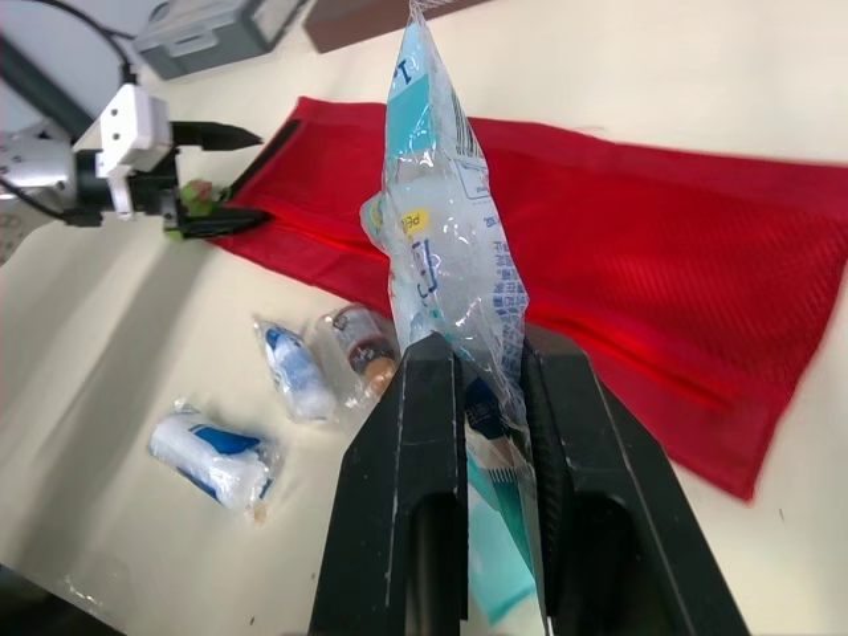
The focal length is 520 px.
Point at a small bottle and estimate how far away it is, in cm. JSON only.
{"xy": [369, 351], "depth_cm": 31.2}
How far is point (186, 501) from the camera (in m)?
0.331
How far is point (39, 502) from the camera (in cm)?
38.7
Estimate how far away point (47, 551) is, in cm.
35.8
